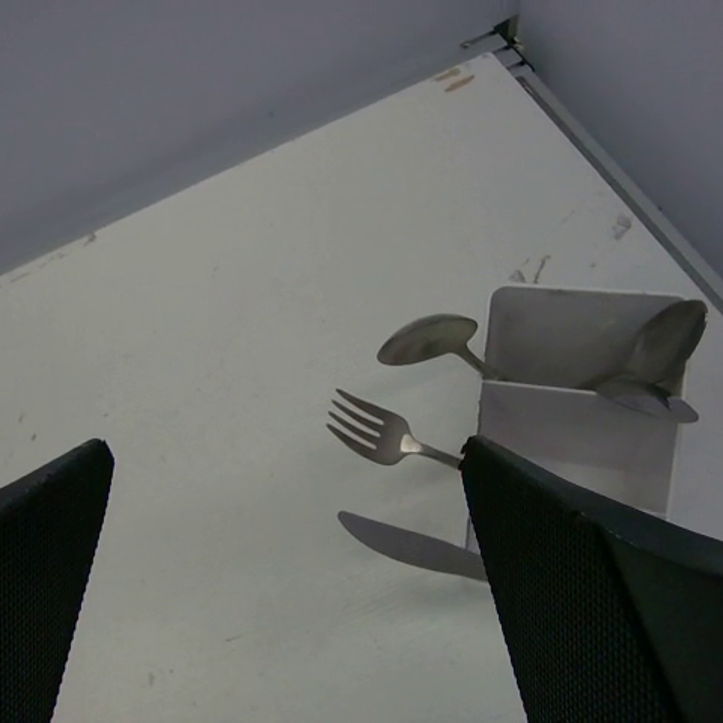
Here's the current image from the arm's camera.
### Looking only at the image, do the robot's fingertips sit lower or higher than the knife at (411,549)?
The robot's fingertips are higher in the image.

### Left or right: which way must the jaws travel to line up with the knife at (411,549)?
Right, as far as I can tell.

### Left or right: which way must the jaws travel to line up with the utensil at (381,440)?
Right, as far as I can tell.

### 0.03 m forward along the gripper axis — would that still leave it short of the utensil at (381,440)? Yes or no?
Yes.

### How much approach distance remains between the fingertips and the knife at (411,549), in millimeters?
Roughly 40 mm ahead of the tips.

